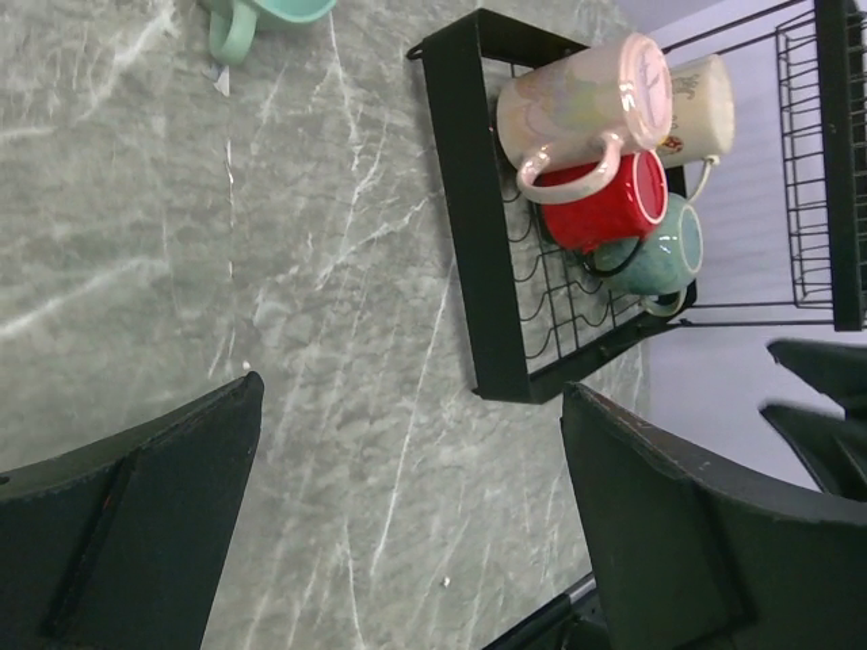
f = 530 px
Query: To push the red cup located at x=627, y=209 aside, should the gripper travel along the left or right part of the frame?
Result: right
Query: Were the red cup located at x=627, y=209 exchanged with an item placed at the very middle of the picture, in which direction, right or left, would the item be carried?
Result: right
